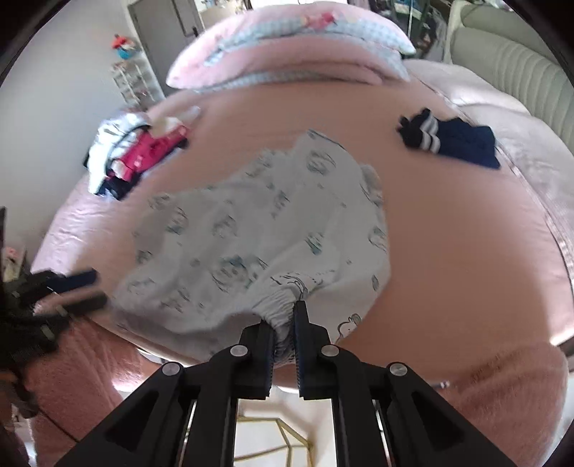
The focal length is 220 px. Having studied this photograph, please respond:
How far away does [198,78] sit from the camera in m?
0.598

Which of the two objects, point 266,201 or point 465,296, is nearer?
point 465,296

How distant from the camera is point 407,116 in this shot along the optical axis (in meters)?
0.372

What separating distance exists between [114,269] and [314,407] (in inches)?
21.25

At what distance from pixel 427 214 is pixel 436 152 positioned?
0.156 m

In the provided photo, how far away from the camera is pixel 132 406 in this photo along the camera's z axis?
41mm

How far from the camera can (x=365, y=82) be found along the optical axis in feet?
1.715

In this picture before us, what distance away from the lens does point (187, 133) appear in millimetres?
472

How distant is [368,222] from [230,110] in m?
0.551

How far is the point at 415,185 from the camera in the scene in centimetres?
25.6

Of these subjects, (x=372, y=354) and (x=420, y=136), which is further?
(x=420, y=136)

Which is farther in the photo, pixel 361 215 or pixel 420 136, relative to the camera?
pixel 420 136

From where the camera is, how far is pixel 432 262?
0.196m

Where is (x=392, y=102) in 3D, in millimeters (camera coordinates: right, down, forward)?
(264, -364, 419)

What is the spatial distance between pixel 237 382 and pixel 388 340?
0.504 ft

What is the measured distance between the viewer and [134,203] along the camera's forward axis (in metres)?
0.361

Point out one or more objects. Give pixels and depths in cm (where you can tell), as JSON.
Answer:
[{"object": "grey padded headboard", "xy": [509, 72]}, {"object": "pale printed garment", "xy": [258, 230]}, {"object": "pink bed", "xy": [448, 252], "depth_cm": 19.7}]

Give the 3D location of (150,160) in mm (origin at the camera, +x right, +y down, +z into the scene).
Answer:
(-306, -199, 403)
